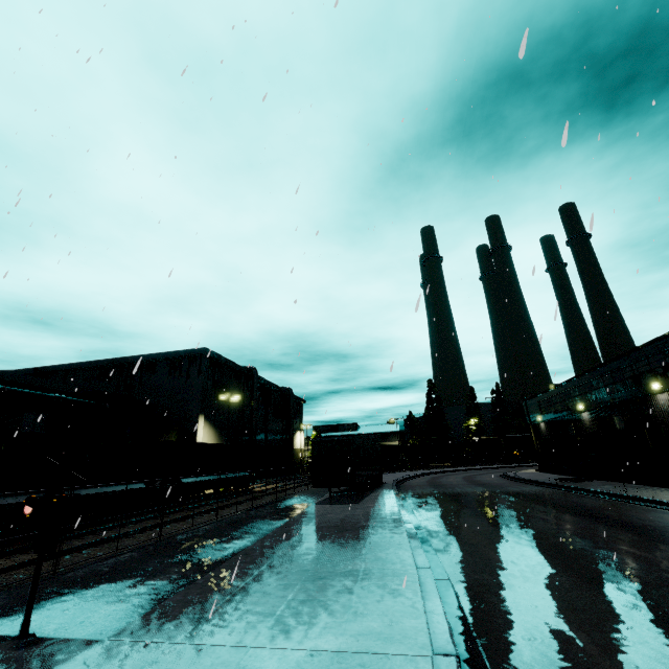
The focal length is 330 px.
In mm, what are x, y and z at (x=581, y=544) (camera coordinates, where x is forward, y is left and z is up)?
(10023, -7408, -6280)

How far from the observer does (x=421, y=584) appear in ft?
22.0

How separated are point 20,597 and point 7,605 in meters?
0.46

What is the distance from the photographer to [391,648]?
4.59 meters

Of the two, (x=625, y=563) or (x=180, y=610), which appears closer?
(x=180, y=610)

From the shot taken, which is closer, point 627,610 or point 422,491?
point 627,610

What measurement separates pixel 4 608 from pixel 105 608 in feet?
6.71

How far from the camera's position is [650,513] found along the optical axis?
13.8 metres

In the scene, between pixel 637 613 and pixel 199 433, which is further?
pixel 199 433

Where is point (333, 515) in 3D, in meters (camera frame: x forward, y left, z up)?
(15.55, 0.02, -8.43)

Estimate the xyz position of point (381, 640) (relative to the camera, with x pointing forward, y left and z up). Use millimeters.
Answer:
(4812, -669, -4399)

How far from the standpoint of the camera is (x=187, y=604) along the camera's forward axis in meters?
6.39

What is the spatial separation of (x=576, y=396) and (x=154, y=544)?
104 ft

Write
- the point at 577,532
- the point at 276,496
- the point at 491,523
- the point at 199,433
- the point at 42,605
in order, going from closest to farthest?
1. the point at 42,605
2. the point at 577,532
3. the point at 491,523
4. the point at 276,496
5. the point at 199,433

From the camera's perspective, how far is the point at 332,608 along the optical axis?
5895mm

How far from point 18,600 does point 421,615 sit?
29.2ft

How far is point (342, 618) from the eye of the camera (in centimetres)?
553

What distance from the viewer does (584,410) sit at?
88.7ft

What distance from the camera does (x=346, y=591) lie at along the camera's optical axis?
21.8ft

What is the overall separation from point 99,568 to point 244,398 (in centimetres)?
3965

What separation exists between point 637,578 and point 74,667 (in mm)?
10477

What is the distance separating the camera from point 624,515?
13680 millimetres

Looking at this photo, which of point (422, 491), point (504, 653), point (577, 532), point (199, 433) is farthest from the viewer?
point (199, 433)
